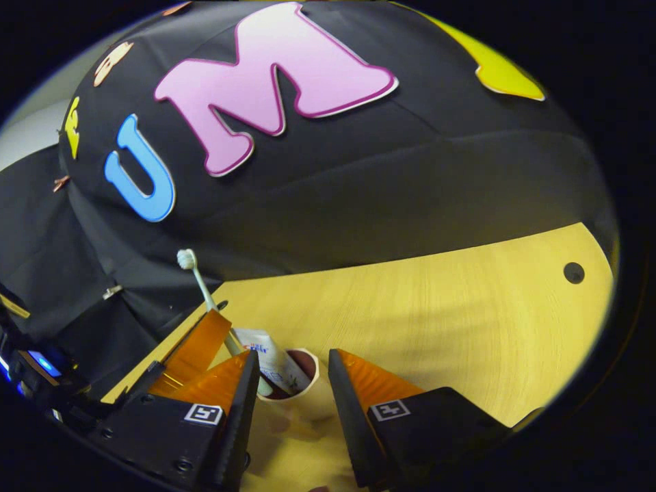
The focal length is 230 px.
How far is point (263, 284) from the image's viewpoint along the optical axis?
0.586 metres

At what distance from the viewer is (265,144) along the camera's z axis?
12.01 inches

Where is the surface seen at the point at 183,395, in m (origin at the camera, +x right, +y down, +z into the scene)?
(-0.066, 0.085, 0.066)

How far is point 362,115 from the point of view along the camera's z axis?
0.247 meters

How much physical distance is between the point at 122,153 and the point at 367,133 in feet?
2.046

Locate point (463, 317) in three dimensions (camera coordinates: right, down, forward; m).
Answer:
(0.183, 0.102, 0.235)

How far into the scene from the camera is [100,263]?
590mm

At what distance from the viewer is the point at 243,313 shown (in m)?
0.489

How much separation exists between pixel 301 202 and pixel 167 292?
0.752 meters

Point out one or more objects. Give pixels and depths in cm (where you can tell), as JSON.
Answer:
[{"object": "wooden table", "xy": [431, 308], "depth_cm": 27.8}, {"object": "white toothpaste tube", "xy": [269, 356]}, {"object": "pale cup", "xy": [310, 396], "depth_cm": 15.2}, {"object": "toothbrush", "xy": [197, 282]}]

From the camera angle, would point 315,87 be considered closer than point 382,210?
Yes

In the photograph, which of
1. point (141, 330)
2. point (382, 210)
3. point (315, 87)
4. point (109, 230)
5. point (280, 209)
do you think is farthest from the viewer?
point (141, 330)

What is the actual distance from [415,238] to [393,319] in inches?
6.47

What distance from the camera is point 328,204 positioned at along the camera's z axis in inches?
14.42

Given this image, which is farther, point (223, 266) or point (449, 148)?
point (223, 266)

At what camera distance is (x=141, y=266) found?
64.8 centimetres

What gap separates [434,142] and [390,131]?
0.063m

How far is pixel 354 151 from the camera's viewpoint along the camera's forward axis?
0.948 feet
